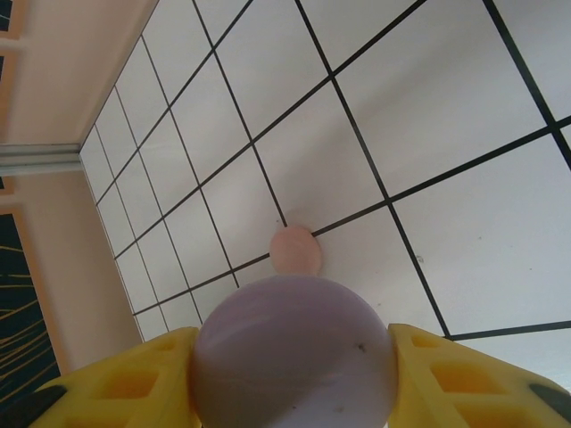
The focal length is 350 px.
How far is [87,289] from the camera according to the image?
61.3 cm

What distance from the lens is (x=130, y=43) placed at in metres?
0.439

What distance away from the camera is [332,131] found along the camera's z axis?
0.265m

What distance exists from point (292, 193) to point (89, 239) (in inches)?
19.71

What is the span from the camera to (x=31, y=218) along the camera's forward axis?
0.598 metres

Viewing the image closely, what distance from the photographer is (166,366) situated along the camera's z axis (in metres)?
0.071

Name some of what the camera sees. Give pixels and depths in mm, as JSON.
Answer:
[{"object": "lavender charging case", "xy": [294, 357], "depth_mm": 67}, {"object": "pink round case", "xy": [294, 250], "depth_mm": 287}]

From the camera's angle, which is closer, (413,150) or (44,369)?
(413,150)

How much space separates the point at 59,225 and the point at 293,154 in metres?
0.526

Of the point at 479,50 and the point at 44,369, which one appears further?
the point at 44,369

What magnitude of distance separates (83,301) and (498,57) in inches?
26.13

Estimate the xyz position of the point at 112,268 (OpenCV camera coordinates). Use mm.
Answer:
(-301, 89, 612)

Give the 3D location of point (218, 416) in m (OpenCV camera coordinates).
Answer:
(-0.012, 0.035, 0.061)

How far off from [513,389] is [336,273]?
0.227m

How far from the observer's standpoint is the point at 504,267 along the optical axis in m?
0.204

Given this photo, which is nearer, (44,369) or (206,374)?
(206,374)

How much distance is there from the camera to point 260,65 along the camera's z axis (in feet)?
0.982

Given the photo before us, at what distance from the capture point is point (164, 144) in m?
0.425
